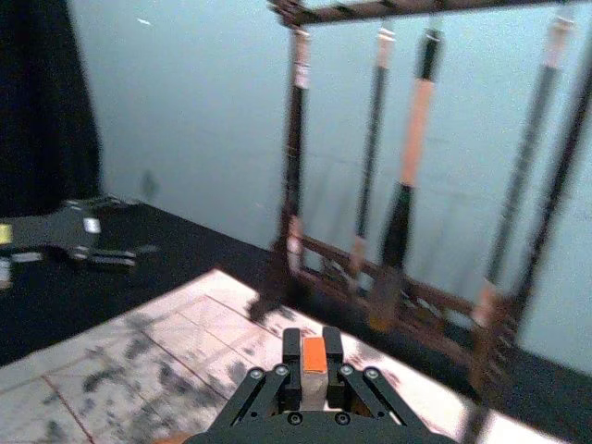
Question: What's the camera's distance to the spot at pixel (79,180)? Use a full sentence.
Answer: The spot at pixel (79,180) is at a depth of 86.5 cm.

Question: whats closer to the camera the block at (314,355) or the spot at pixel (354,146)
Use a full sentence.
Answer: Depth-wise, of the block at (314,355) and the spot at pixel (354,146), the nearer is the block at (314,355).

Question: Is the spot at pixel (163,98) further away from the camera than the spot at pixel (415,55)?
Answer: yes

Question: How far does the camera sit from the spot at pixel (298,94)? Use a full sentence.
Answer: The estimated depth of the spot at pixel (298,94) from the camera is 36.2 cm.

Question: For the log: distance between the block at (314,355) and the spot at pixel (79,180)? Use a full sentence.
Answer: The block at (314,355) and the spot at pixel (79,180) are 90.6 cm apart.

